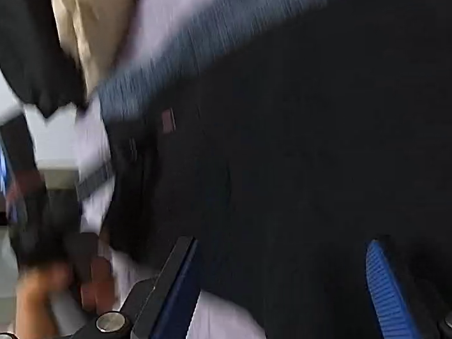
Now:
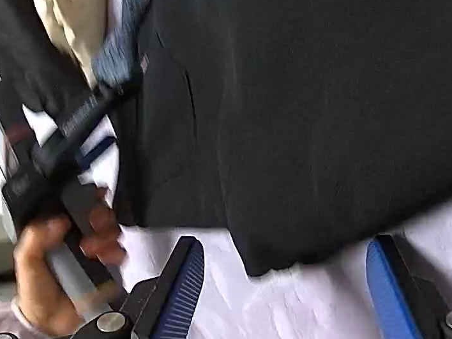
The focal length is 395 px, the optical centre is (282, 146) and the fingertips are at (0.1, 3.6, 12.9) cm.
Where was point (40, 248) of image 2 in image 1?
[43, 293]
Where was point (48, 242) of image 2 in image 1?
[51, 288]
